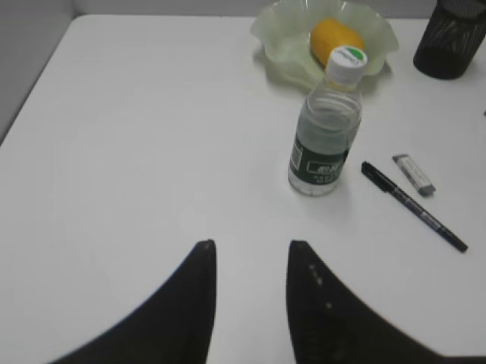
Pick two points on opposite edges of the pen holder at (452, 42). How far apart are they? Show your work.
Actual size: about 7.4 cm
Edges: (427, 26), (479, 47)
Size in the image = sqrt((479 - 427)^2 + (47 - 26)^2) = 56 px
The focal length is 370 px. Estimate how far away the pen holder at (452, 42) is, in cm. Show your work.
Depth = focal length * actual size / size in the image = 370 * 7.4 / 56 = 48.9 cm
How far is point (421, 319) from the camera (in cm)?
32.7
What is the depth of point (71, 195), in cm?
40.6
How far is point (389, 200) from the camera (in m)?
0.41
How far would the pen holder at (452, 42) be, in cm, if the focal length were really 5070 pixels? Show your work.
Depth = focal length * actual size / size in the image = 5070 * 7.4 / 56 = 670.0 cm
